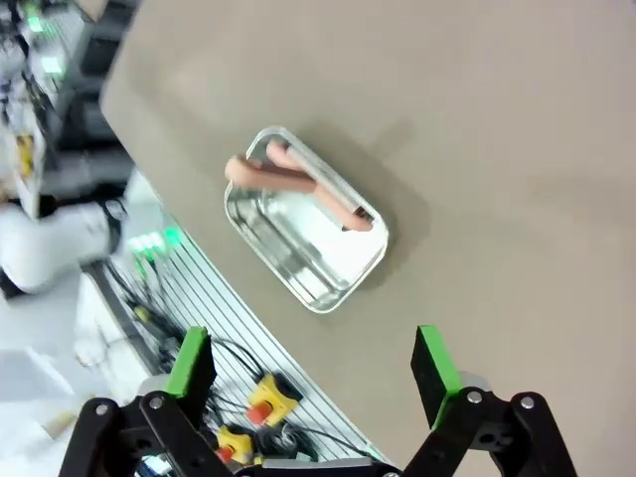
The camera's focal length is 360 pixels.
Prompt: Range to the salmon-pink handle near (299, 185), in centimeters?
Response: Along the camera's viewing axis, the salmon-pink handle near (299, 185) is 32.3 centimeters out.

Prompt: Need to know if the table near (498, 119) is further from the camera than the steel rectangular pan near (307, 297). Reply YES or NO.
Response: NO.

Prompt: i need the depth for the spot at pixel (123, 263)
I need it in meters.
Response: The z-distance from the camera to the spot at pixel (123, 263) is 0.755 meters.

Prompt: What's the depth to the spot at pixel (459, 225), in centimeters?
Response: In camera coordinates, the spot at pixel (459, 225) has a depth of 33.4 centimeters.

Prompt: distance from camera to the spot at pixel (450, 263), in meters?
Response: Measured from the camera, the spot at pixel (450, 263) is 0.345 meters away.

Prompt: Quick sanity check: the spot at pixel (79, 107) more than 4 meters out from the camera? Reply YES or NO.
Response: NO.

